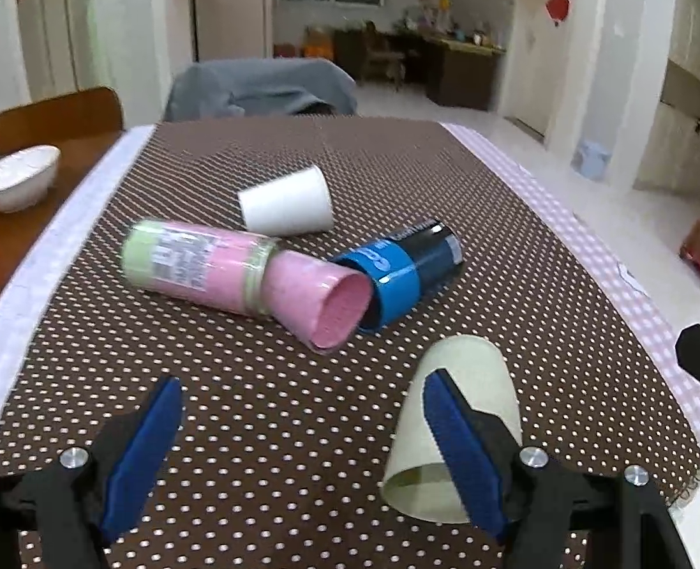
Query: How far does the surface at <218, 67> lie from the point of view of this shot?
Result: approximately 86.4 cm
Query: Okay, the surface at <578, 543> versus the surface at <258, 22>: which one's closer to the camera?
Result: the surface at <578, 543>
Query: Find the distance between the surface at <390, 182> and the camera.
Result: approximately 54.1 cm
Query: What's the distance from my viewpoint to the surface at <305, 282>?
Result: approximately 28.2 cm
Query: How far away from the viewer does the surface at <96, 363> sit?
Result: approximately 26.1 cm
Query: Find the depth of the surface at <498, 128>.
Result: approximately 329.6 cm
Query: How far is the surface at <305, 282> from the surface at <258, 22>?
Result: approximately 372.7 cm
